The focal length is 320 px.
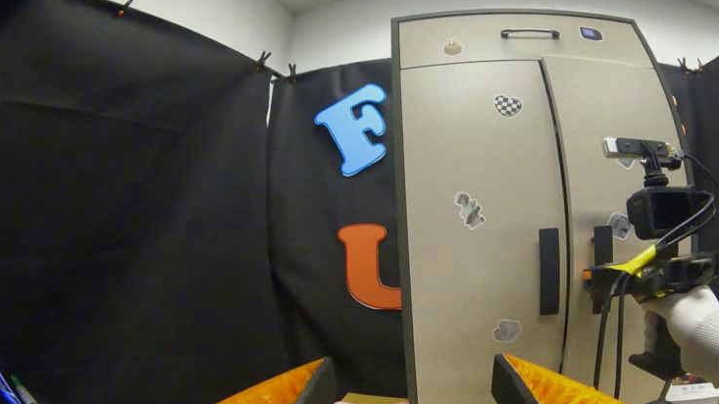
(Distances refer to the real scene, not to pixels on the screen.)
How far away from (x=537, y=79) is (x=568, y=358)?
0.572 meters

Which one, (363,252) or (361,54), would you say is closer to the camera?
(363,252)

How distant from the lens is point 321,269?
107.0 centimetres

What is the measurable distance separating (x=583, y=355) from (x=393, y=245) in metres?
0.706

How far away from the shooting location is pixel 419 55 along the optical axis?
1.798 ft

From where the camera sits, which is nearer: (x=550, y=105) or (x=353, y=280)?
(x=550, y=105)

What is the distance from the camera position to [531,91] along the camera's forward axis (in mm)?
466

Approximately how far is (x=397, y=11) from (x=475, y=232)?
1.643 meters

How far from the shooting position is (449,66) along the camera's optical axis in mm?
526

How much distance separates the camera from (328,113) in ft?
3.716

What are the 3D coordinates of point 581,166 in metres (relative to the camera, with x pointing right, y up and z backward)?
(0.353, 0.074, -0.414)

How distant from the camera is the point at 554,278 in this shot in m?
0.407

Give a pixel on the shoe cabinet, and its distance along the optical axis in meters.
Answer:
(520, 222), 0.455 meters

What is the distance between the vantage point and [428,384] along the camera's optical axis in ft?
1.554

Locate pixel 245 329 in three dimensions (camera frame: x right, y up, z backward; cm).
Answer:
(-38.7, -45.2, -89.5)

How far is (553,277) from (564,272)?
0.023 metres

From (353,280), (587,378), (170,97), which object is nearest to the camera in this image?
(587,378)

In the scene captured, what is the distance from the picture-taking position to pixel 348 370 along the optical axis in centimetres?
101.9
